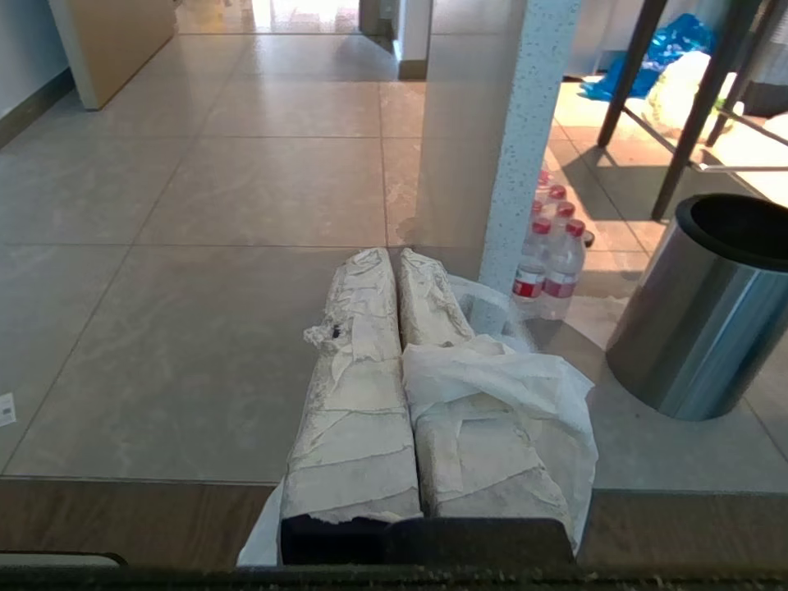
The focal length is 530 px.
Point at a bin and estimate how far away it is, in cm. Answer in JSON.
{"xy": [723, 312], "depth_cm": 76.6}
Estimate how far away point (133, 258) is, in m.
1.25
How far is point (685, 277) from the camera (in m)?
0.78
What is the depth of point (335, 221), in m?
1.37
